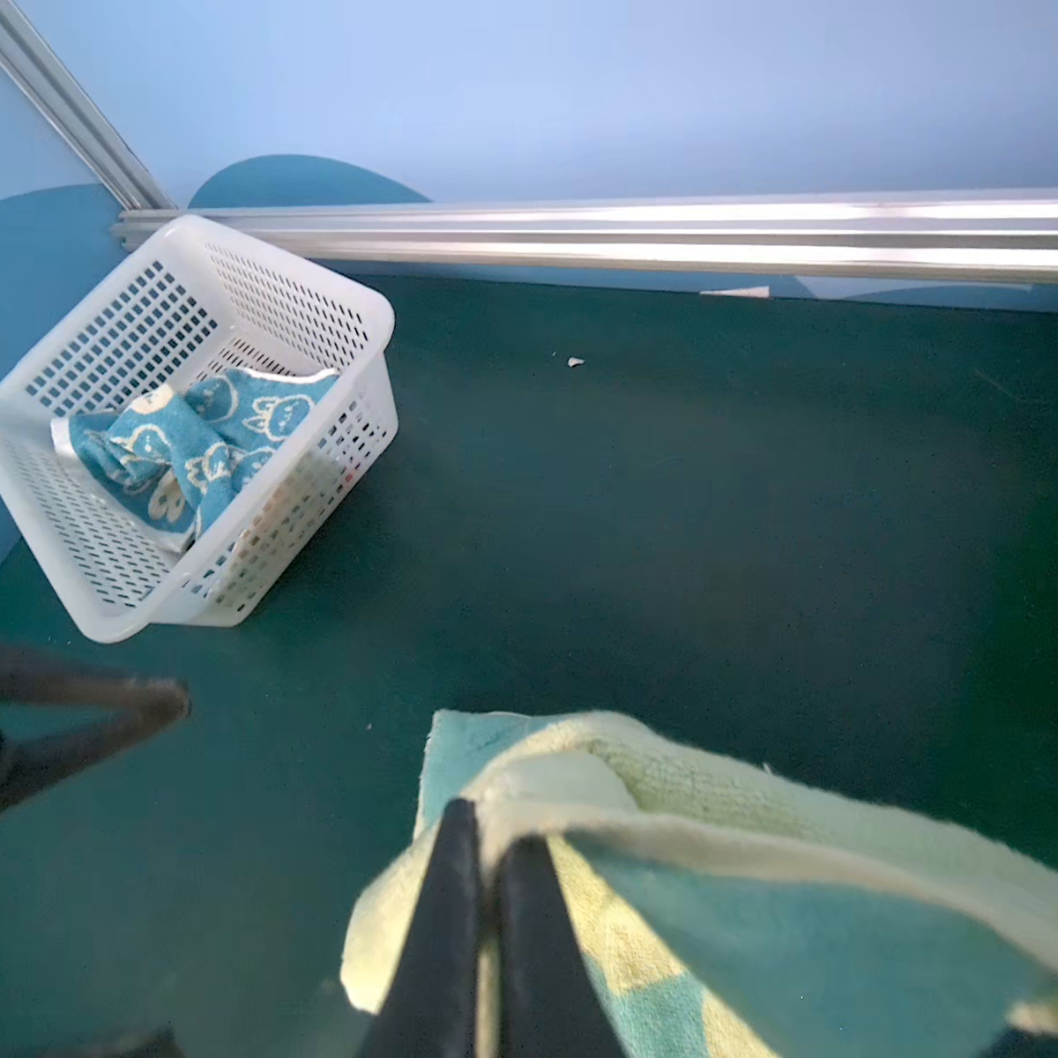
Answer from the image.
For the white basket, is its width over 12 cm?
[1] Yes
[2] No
1
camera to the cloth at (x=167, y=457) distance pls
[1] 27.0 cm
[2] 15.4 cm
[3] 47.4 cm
3
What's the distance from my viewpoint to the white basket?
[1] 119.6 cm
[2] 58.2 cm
2
